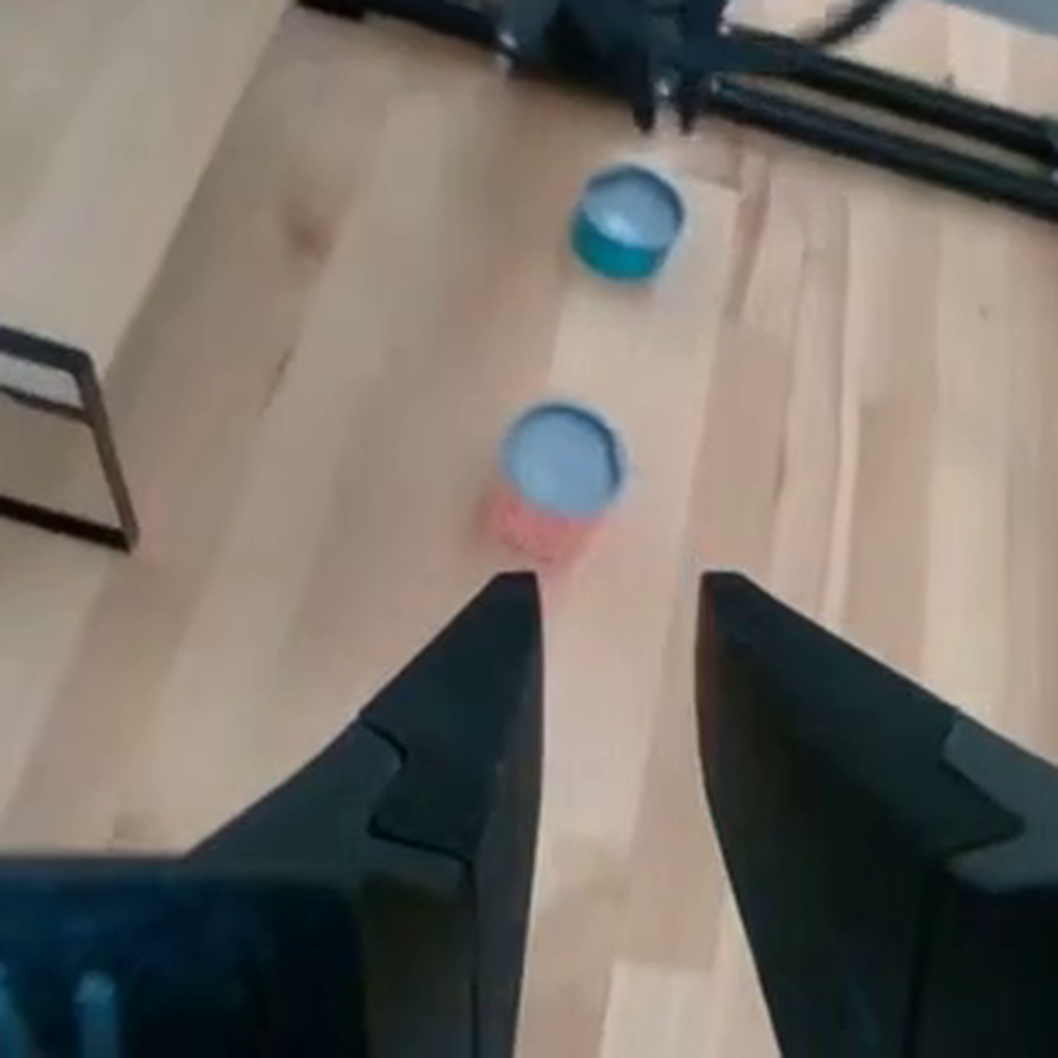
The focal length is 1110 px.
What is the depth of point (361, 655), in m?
0.552
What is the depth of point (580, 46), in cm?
73.8
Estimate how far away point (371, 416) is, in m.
0.613
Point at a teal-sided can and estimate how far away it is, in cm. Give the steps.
Position in the image: (628, 217)
Edges: (606, 275), (649, 167)
Size in pixels = sqrt((649 - 606)^2 + (275 - 167)^2) = 116 px
True size: about 7.4 cm
Depth = focal length * true size / size in pixels = 1110 * 7.4 / 116 = 70.8 cm
